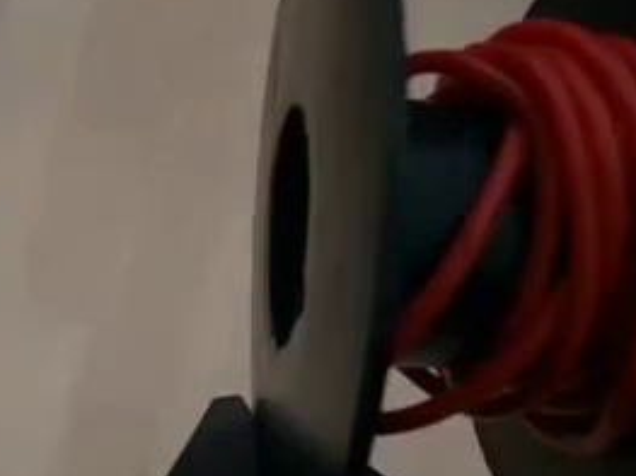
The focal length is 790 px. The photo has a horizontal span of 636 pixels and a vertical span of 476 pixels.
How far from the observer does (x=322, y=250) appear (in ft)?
0.268

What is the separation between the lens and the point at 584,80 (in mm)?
94

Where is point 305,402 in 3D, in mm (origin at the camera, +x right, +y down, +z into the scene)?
(-1, 17, 81)

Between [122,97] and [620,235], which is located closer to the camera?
[620,235]

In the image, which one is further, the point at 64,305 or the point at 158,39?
the point at 158,39

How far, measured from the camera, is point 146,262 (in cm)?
31.7

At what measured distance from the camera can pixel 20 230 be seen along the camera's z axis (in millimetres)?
328

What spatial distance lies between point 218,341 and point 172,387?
0.025 metres

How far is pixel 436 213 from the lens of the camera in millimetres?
89

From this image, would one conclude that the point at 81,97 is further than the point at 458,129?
Yes

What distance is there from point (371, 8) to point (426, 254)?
2.8 cm

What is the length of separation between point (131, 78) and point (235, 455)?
0.965 ft

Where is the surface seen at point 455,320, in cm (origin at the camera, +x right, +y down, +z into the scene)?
(1.5, 0.9, 9.0)

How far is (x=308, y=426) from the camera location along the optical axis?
0.260ft

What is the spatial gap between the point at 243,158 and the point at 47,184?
8.8 centimetres

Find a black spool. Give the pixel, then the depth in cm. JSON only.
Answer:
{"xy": [327, 230], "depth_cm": 8.1}

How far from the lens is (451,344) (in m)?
0.091

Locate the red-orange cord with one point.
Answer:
(579, 209)

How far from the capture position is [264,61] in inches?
13.65
